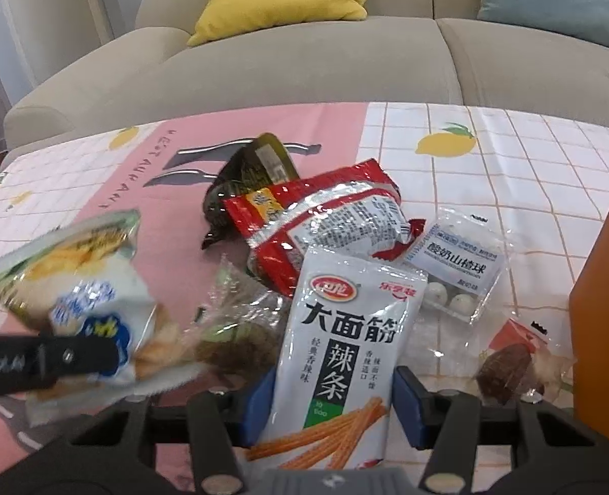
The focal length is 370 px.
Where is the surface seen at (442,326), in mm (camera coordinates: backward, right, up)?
(-205, 79, -45)

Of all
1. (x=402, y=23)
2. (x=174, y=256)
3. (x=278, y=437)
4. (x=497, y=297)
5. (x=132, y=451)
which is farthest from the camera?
(x=402, y=23)

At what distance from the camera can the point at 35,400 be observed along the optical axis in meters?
0.145

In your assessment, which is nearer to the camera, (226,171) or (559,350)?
(559,350)

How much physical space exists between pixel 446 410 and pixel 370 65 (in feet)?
1.841

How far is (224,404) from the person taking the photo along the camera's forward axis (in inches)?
3.61

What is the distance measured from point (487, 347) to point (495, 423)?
120 millimetres

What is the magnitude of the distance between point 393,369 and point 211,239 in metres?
0.189

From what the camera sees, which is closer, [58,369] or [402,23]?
[58,369]

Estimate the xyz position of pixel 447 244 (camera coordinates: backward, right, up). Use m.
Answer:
(-0.229, 0.090, 0.003)

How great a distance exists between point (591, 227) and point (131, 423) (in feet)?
1.055

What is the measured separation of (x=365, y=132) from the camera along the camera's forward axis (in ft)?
1.257

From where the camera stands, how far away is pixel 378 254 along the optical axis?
0.762 feet

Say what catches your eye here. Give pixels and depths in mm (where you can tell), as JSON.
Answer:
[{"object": "small clear pack", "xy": [462, 263]}, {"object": "white spicy-strip packet", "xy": [341, 349], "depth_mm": 144}, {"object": "red packet", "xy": [320, 222], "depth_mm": 227}, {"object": "dark packet", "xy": [244, 172], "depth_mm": 285}]

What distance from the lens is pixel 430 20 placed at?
81.1 centimetres

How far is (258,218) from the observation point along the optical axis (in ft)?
0.794

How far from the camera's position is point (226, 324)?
19.0 cm

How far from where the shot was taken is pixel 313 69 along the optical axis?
55.0cm
